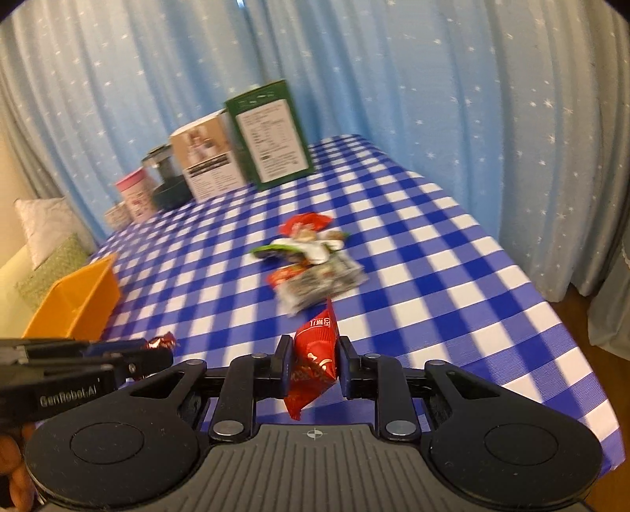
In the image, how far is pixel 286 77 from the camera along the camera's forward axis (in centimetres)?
70.5

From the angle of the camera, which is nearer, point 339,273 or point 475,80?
point 339,273

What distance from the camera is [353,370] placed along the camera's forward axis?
0.095 m

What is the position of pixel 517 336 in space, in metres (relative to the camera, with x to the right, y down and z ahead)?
(0.165, 0.052, 0.194)

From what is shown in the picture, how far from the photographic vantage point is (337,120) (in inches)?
30.36

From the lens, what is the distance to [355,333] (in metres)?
0.254

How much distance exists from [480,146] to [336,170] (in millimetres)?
558

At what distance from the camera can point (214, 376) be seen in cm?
8.7

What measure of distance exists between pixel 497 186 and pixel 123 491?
109.2 centimetres

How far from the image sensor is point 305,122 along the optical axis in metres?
0.774

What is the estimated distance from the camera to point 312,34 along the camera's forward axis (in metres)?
0.592

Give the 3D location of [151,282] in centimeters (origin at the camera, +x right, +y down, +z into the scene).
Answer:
(-26.7, 1.6, 43.5)

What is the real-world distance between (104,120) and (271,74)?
0.712 m

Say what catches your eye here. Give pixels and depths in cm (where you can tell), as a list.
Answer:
- orange bin (75,307)
- bright red snack packet (315,362): 12.0 cm

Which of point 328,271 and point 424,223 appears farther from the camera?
point 424,223

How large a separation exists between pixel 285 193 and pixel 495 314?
415mm

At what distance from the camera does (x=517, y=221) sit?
0.866m

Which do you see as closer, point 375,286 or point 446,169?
point 375,286
